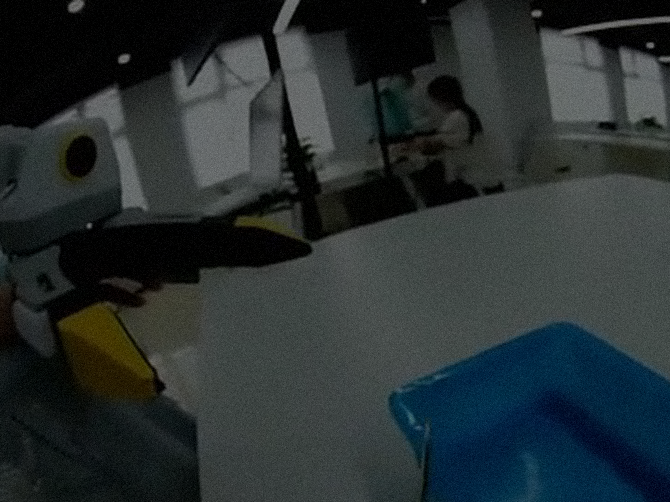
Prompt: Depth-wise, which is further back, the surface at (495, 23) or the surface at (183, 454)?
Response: The surface at (495, 23).

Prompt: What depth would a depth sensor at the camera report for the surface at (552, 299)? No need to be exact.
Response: 33 cm.

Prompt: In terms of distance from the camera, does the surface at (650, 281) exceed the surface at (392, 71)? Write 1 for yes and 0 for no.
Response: 0

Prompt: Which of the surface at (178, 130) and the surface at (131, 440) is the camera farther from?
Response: The surface at (178, 130).

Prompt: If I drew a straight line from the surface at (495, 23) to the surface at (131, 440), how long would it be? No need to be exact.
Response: 426 cm.

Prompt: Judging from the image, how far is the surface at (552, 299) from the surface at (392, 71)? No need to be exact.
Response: 170 cm.

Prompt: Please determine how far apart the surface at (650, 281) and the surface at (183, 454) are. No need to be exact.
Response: 47 cm.

